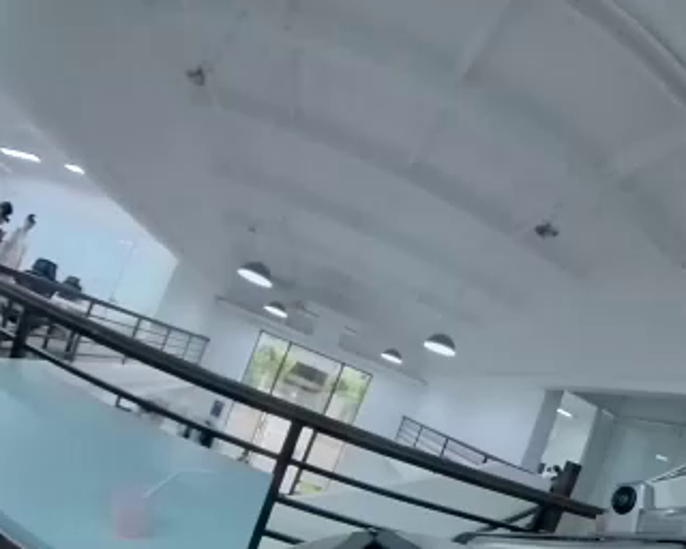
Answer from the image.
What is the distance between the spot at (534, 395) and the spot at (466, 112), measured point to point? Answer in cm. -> 388.7 centimeters
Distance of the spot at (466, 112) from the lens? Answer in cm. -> 289.6 centimeters
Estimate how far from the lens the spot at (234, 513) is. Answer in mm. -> 728 millimeters
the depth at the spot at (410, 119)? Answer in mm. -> 3252 millimeters
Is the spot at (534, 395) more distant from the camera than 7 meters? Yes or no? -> No
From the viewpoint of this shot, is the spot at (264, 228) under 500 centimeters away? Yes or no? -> No
